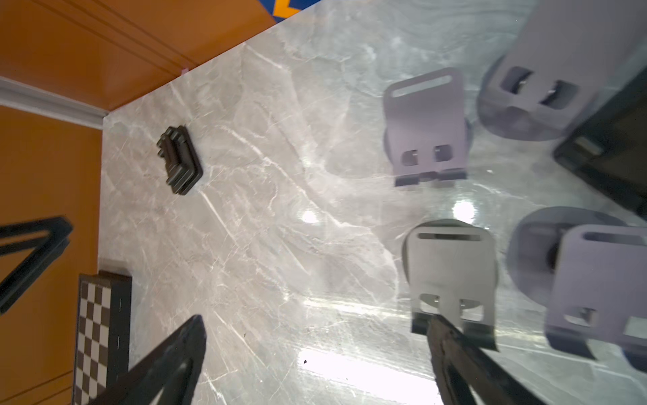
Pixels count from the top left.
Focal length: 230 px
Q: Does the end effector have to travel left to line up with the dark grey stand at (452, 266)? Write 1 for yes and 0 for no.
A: 0
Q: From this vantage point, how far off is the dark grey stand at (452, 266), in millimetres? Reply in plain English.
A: The range from the camera to the dark grey stand at (452, 266) is 176mm.
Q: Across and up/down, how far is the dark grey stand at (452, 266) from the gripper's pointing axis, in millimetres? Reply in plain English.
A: The alignment correction needed for the dark grey stand at (452, 266) in gripper coordinates is 105mm right and 35mm down.
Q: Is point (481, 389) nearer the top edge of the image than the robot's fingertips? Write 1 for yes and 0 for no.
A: 0.
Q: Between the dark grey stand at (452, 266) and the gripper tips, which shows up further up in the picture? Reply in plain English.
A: The dark grey stand at (452, 266) is further up in the picture.
